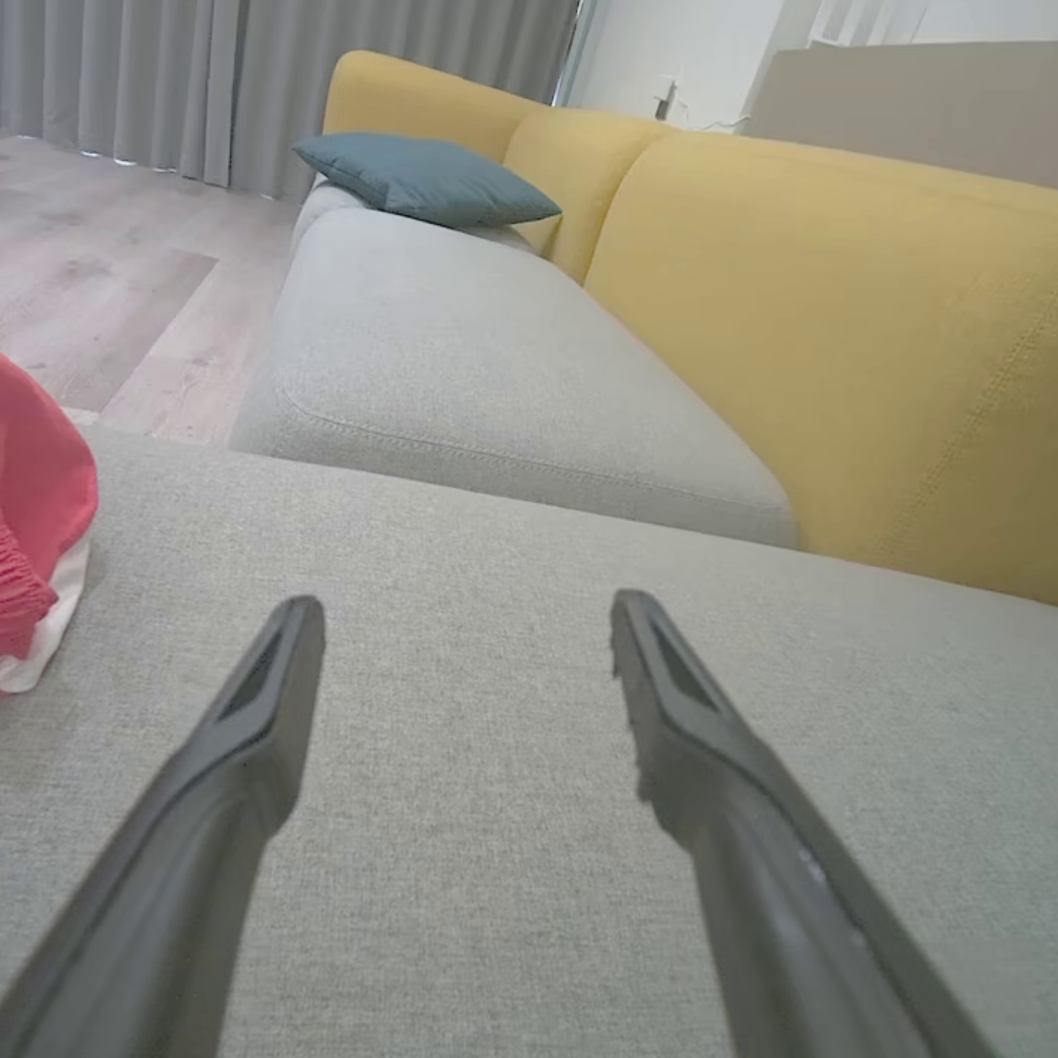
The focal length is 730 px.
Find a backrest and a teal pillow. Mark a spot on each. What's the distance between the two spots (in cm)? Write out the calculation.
Backrest: at (963, 339), depth ≈ 64.7 cm
Teal pillow: at (420, 179), depth ≈ 157.8 cm
Difference in the image plane ≈ 82.6 cm
Depth difference = 157.8 - 64.7 = 93.1 cm
Distance = sqrt(difference in the image plane^2 + depth difference^2) = sqrt(82.6^2 + 93.1^2) = 124.5 cm
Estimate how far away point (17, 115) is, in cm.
311.4
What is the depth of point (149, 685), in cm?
26.1
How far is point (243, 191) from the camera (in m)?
3.366
